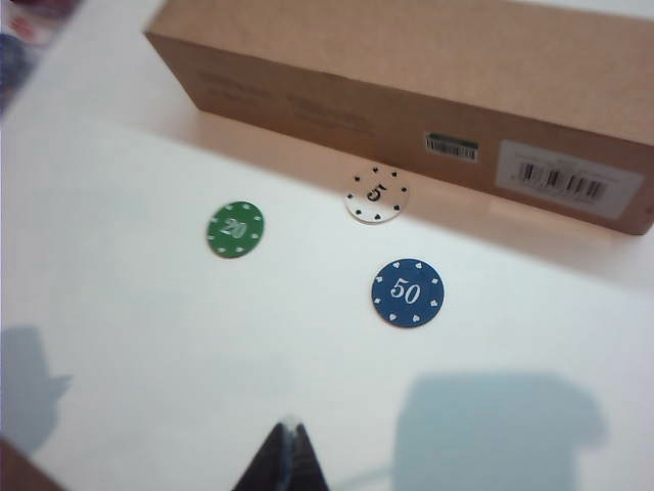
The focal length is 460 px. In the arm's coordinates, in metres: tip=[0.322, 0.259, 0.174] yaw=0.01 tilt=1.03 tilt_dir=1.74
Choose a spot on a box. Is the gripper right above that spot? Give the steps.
Box: pixel (430, 77)
Spot straight below the gripper: (391, 454)
Gap right in the image ≈ 0.035 m
Gap up in the image ≈ 0.157 m
Image right, in the arm's axes = (cos(yaw), sin(yaw)) = (cos(0.01), sin(0.01)) = (1.000, 0.010)
Image up, in the arm's axes = (-sin(yaw), cos(yaw)) = (-0.010, 1.000)
Move = gap right * image right + gap up * image up = 0.035 * (1.000, 0.010) + 0.157 * (-0.010, 1.000) = (0.033, 0.157) m
New position = tip + move = (0.322, 0.259) + (0.033, 0.157) = (0.355, 0.416) m
Distance to move = sqrt(0.033^2 + 0.157^2) = 0.160 m
Lined up (within 0.02 m)? 0.160 >= 0.02, so no
